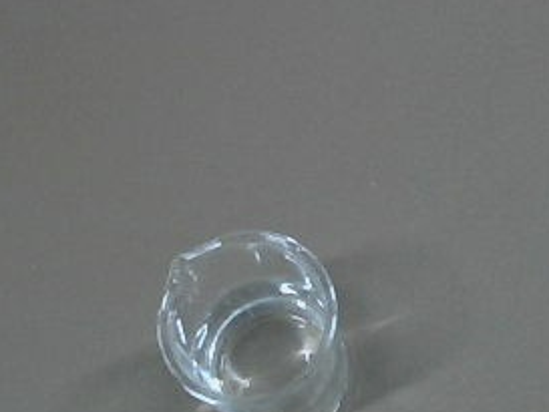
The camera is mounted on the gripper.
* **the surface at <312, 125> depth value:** 34.5 centimetres
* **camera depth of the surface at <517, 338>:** 29.9 centimetres
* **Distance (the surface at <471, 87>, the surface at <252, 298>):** 11.2 centimetres
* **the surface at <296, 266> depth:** 32.1 centimetres
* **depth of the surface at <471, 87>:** 34.1 centimetres
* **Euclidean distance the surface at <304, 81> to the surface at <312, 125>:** 2.0 centimetres
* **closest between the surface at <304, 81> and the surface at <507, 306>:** The surface at <507, 306>
